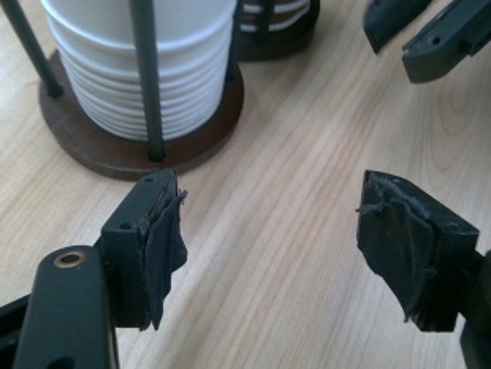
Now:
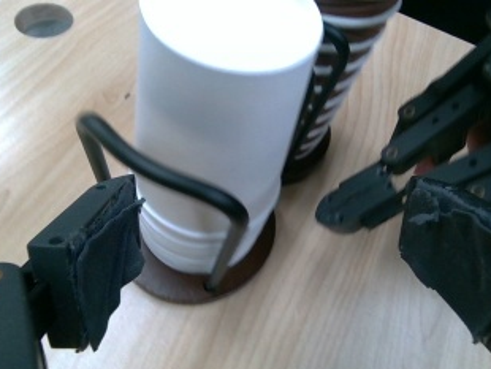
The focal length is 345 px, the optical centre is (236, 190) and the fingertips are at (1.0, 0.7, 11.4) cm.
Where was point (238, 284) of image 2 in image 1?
[192, 156]
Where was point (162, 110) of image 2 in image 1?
out of view
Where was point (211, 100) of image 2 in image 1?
out of view
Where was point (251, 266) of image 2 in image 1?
[210, 138]
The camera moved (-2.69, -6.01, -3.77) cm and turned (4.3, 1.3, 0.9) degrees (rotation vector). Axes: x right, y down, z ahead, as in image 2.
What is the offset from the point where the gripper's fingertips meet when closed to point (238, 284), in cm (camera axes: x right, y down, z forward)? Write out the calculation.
Same point in image 1: (192, 156)
Lens distortion: small
Corrected for the turn = (192, 156) rotated by (-4.3, -1.3, -0.9) degrees = (184, 183)
Parallax in y = 183 - 284 = -101 px
Pixels from centre = 183 - 190 = -7 px
Depth = (focal length × move down - pixels from centre × move ahead) / parallax = (345 × (-6.01) - (-7) × (-3.77)) / (-101) = (-2073.45 - 26.39) / (-101) = -2099.84 / (-101) = 20.8 cm
Right of the camera = (x - centre x) × depth / focal length = (238 - 236) × 20.8 / 345 = 0.1 cm
Down from the camera = (y - centre y) × depth / focal length = (284 - 190) × 20.8 / 345 = 5.7 cm
Offset = (right, down, depth) - fingertips = (0.1, 5.7, 20.8) - (1.0, 0.7, 11.4) = (-0.9, 5.0, 9.4) cm
Between the fingers? no
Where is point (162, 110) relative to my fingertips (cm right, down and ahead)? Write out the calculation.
Same point in image 1: out of view, so can't triangulate
Estimated depth ≈ 11.7 cm
Right of the camera = (x - centre x) × depth / focal length = (162 - 236) × 11.7 / 345 = -2.5 cm
Down from the camera = (y - centre y) × depth / focal length = (110 - 190) × 11.7 / 345 = -2.7 cm
Offset = (right, down, depth) - fingertips = (-2.5, -2.7, 11.7) - (1.0, 0.7, 11.4) = (-3.5, -3.4, 0.3) cm
Between the fingers? no
